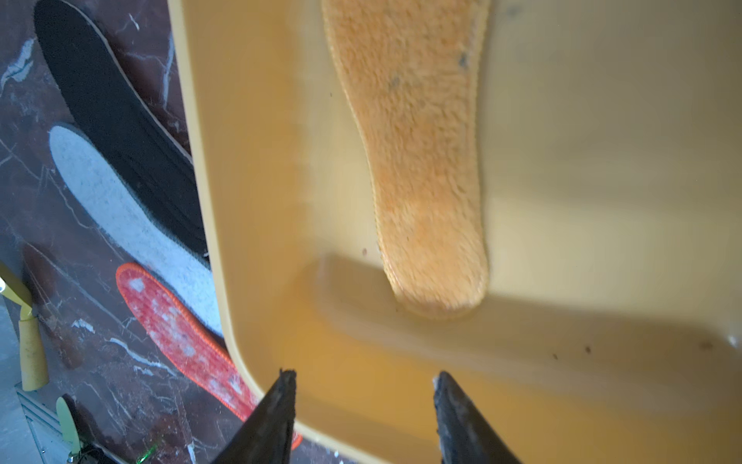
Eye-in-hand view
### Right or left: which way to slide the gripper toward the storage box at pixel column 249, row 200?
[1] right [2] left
[2] left

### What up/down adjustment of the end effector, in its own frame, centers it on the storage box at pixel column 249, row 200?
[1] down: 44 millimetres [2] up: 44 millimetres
[2] up: 44 millimetres

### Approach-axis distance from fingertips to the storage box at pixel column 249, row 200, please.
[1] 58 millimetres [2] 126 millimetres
[1] 58 millimetres

